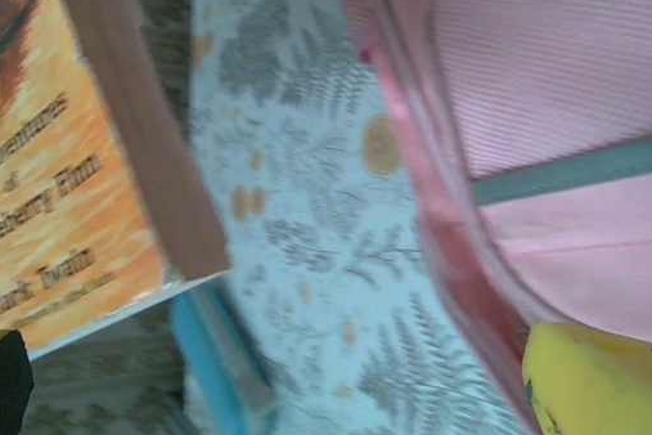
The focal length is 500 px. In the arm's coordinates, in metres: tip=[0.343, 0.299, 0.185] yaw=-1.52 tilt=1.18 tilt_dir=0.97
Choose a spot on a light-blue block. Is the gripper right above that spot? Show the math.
Light-blue block: pixel (220, 372)
Where the gripper would land: (603, 306)
Offset right in the picture ~ -0.348 m
Offset up in the picture ~ -0.093 m
Picture right, in the arm's axes = (cos(yaw), sin(yaw)) = (cos(-1.52), sin(-1.52)) = (0.051, -0.999)
Picture up, in the arm's axes = (-sin(yaw), cos(yaw)) = (0.999, 0.051)
Move = offset right * picture right + offset up * picture up = -0.348 * (0.051, -0.999) + (-0.093) * (0.999, 0.051) = (-0.111, 0.343) m
New position = tip + move = (0.343, 0.299) + (-0.111, 0.343) = (0.232, 0.642) m
Distance to move = sqrt((-0.111)**2 + 0.343**2) = 0.361 m
Lined up (within 0.02 m)? 0.361 >= 0.02, so no
